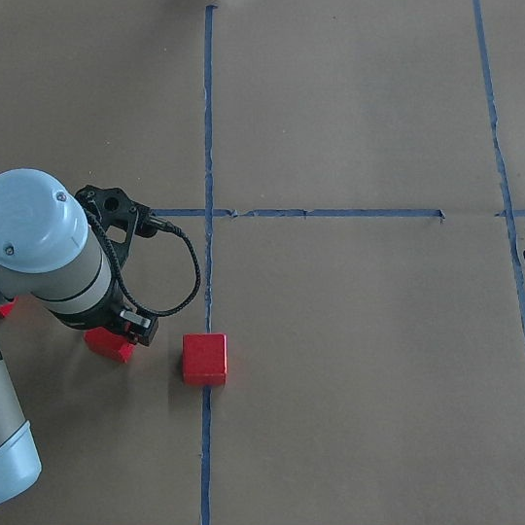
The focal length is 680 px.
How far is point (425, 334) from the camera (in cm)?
84.1
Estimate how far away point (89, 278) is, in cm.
58.1
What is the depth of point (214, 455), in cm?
78.7
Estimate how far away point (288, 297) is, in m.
0.857
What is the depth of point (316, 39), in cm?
99.9
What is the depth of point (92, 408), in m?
0.805
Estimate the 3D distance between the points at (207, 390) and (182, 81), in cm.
45.2
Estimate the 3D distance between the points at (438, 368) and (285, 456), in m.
0.216
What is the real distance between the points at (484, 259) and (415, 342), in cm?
15.2
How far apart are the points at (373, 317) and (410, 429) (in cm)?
14.3
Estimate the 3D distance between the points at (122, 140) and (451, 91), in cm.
47.2
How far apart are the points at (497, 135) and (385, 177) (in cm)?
17.1
